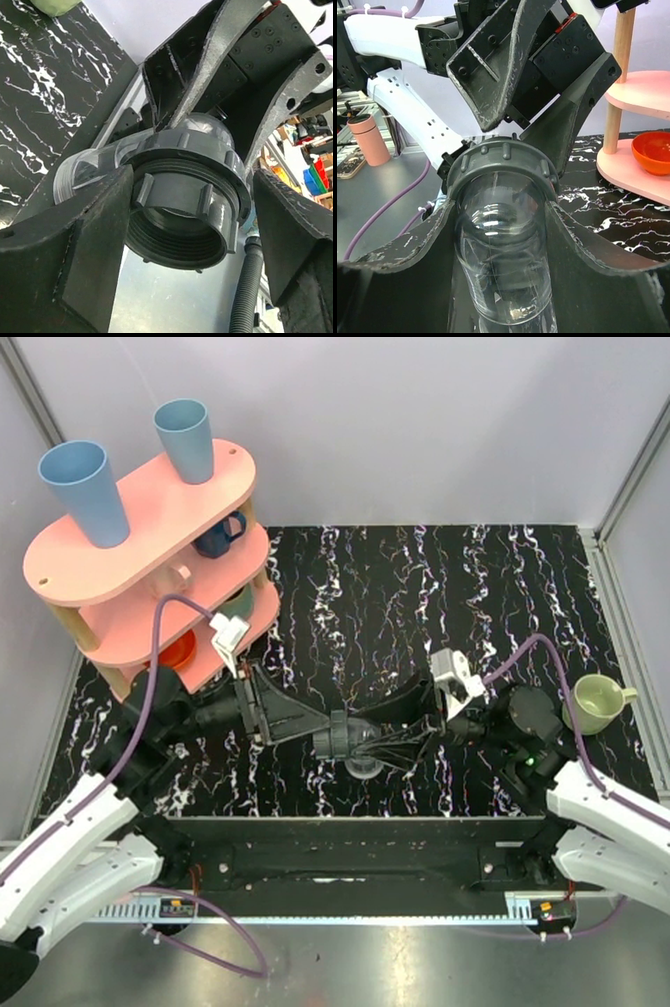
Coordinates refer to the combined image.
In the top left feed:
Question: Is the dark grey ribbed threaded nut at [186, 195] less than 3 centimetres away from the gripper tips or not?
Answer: Yes.

